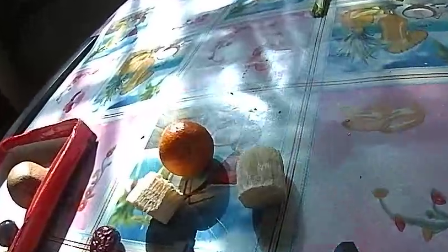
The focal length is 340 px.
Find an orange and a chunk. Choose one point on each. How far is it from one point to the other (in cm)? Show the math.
Orange: pixel (186, 147), depth ≈ 21.0 cm
Chunk: pixel (262, 176), depth ≈ 17.9 cm
Offset in the image plane ≈ 5.1 cm
Depth offset = 21.0 - 17.9 = 3.1 cm
Straight-line distance = sqrt(offset in the image plane^2 + depth offset^2) = sqrt(5.1^2 + 3.1^2) = 6.0 cm
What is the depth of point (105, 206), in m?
0.247
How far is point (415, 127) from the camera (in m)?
0.194
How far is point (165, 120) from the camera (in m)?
0.289
